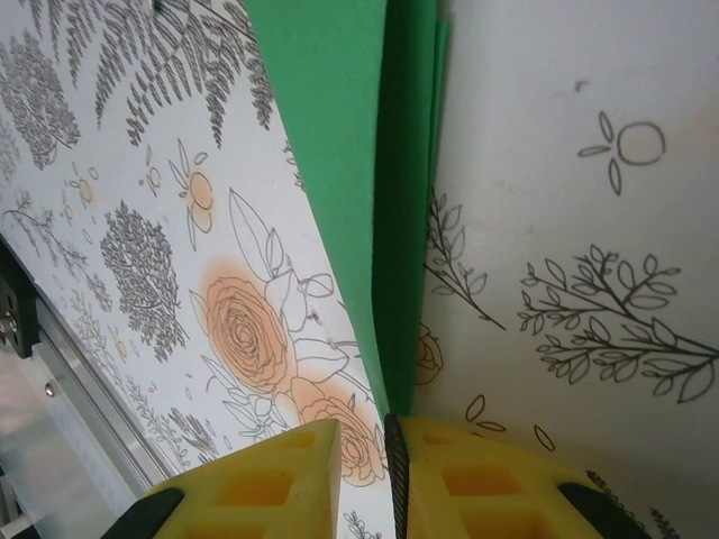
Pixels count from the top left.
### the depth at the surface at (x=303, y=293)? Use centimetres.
10.9 cm

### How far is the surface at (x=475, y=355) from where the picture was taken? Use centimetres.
8.4 cm

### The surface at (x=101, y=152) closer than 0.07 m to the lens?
No

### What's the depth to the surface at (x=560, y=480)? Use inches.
2.5 in

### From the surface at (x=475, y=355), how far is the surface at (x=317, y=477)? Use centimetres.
3.7 cm

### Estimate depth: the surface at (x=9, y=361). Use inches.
13.9 in

